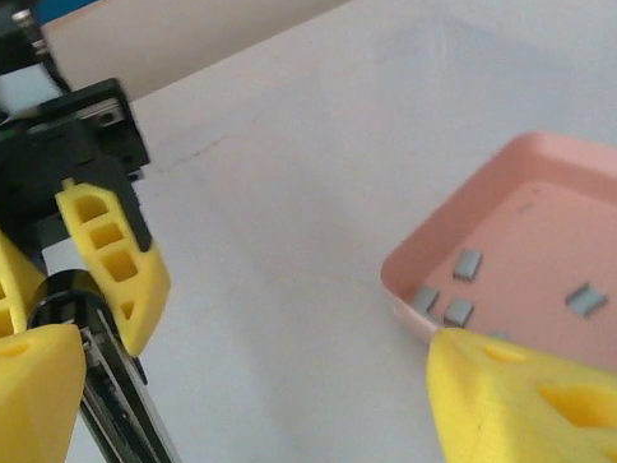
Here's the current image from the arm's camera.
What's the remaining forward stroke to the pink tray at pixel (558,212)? Roughly 0.24m.
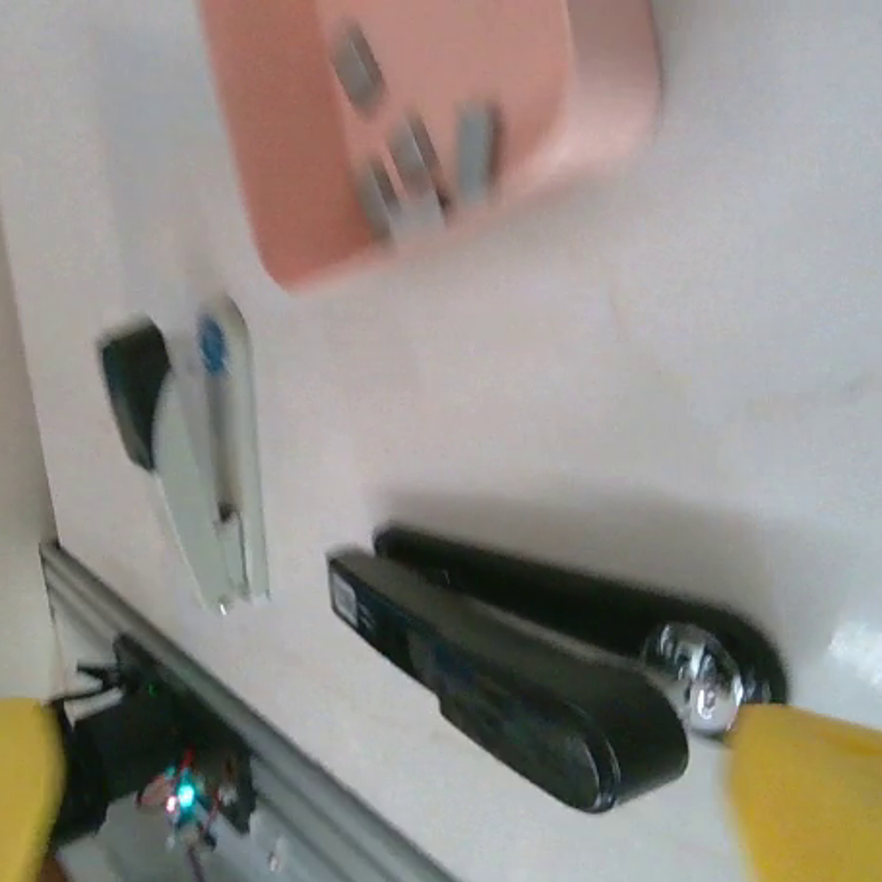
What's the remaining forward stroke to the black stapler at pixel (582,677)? Roughly 0.06m.
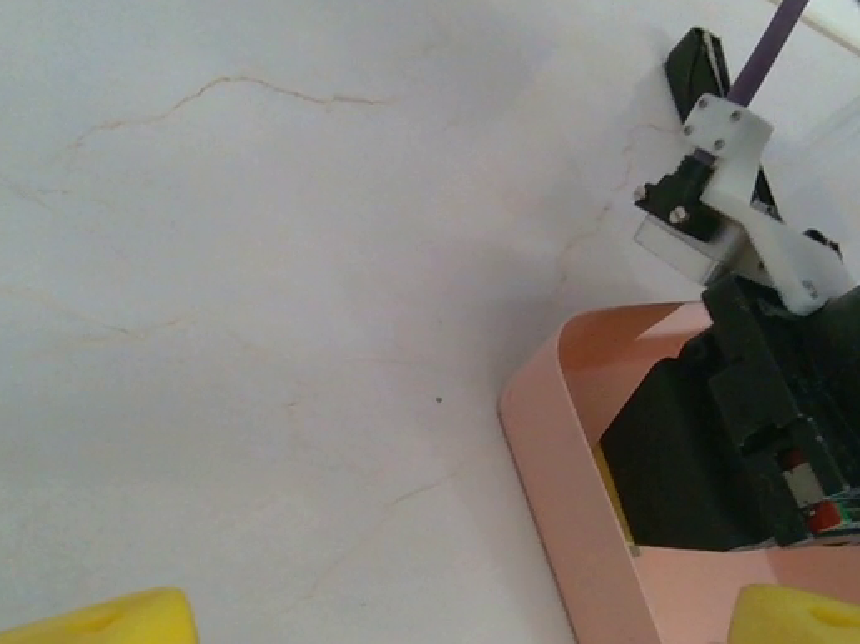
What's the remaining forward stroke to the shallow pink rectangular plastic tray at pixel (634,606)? Roughly 0.07m.
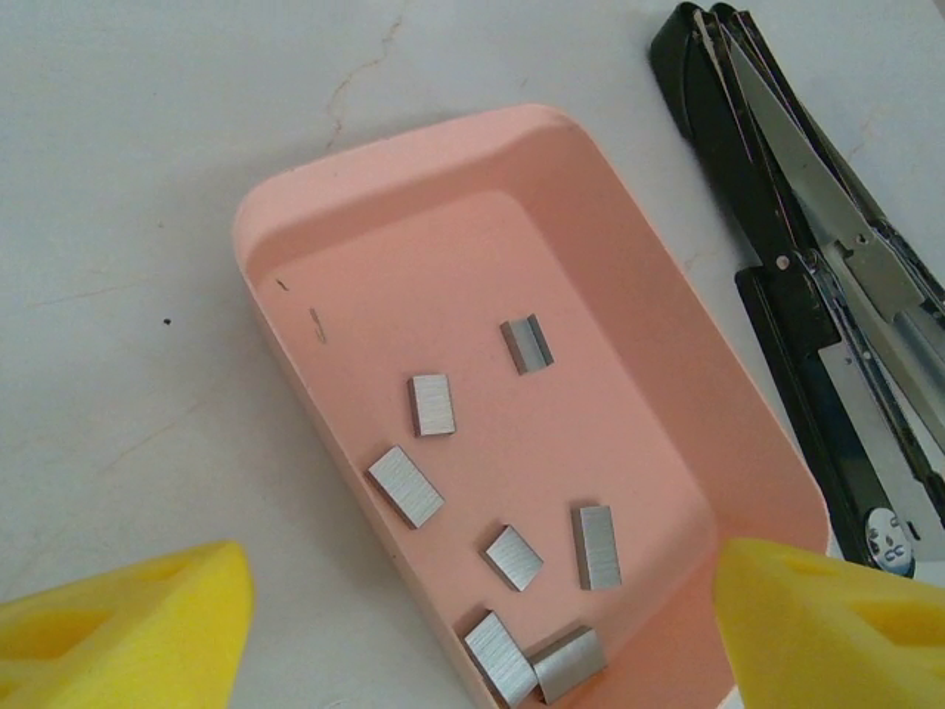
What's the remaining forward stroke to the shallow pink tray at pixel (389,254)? Roughly 0.13m.
